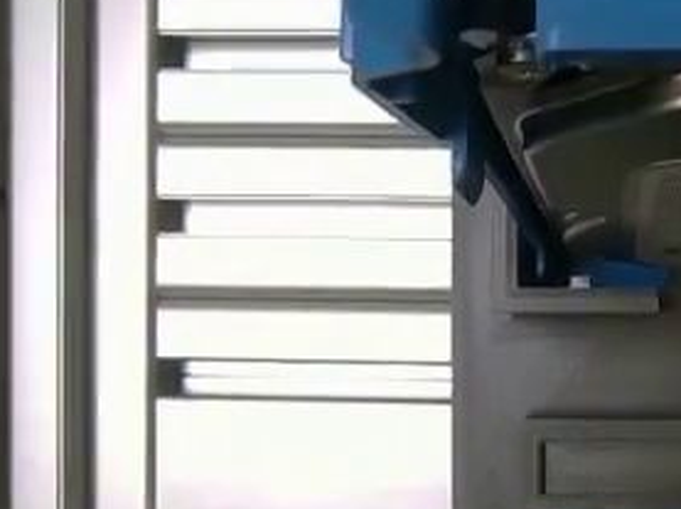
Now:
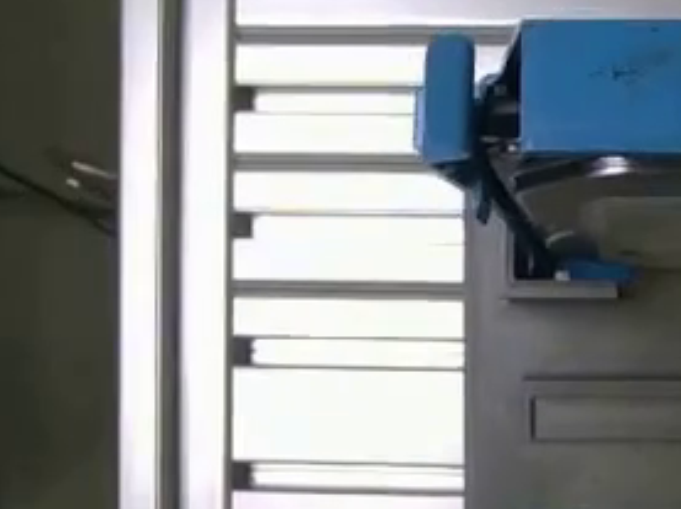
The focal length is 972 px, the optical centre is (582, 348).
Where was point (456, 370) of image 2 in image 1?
[442, 401]
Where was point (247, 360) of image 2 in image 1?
[176, 388]
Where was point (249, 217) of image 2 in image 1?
[178, 206]
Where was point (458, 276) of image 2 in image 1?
[445, 281]
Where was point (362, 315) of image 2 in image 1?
[322, 332]
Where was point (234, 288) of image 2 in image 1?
[159, 296]
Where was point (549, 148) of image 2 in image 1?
[591, 47]
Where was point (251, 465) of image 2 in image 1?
out of view
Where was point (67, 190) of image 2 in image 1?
hidden
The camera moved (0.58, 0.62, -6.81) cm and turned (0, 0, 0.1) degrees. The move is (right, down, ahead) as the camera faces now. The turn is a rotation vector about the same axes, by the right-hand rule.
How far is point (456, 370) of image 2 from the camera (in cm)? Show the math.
In image 1: (442, 401)
Lens distortion: small
Corrected for the turn = (442, 401) rotated by (0, 0, -0.1) degrees = (442, 401)
Parallax in y = 401 - 370 = 31 px
Pixels from centre = 401 - 348 = 53 px
Depth = (focal length * move down - pixels from centre * move ahead) / parallax = (972 * 0.62 - 53 * (-6.81)) / 31 = (602.64 - (-360.93)) / 31 = 963.57 / 31 = 31.1 cm
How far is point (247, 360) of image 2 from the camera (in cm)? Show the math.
In image 1: (176, 388)
Lens distortion: small
Corrected for the turn = (176, 388) rotated by (0, 0, -0.1) degrees = (176, 389)
Parallax in x = 176 - 247 = -71 px
Pixels from centre = 176 - 582 = -406 px
Depth = (focal length * move right - pixels from centre * move ahead) / parallax = (972 * 0.58 - (-406) * (-6.81)) / (-71) = (563.76 - 2764.86) / (-71) = -2201.1 / (-71) = 31.0 cm
